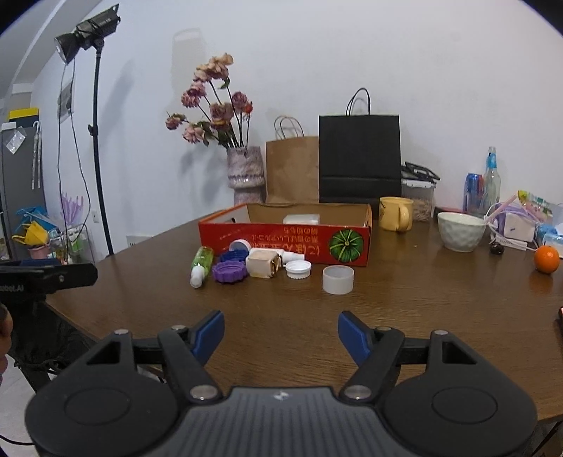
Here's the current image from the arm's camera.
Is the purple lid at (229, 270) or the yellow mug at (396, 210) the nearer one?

Going with the purple lid.

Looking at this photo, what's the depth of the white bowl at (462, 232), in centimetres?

The depth is 44.2 centimetres.

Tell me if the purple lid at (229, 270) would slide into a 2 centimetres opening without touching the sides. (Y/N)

N

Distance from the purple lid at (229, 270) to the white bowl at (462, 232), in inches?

Around 17.9 inches.

